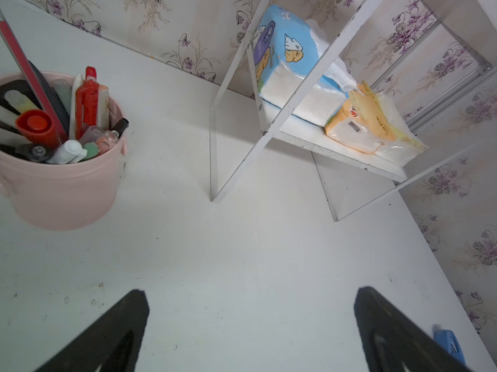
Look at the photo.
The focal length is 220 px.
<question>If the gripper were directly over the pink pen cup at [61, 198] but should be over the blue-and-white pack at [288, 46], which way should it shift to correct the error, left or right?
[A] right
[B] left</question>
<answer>A</answer>
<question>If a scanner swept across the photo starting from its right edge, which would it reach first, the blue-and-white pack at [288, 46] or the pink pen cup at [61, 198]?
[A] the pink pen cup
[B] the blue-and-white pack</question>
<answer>B</answer>
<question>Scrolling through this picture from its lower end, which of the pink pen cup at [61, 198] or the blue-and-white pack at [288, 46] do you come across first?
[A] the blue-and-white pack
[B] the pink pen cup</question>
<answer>B</answer>
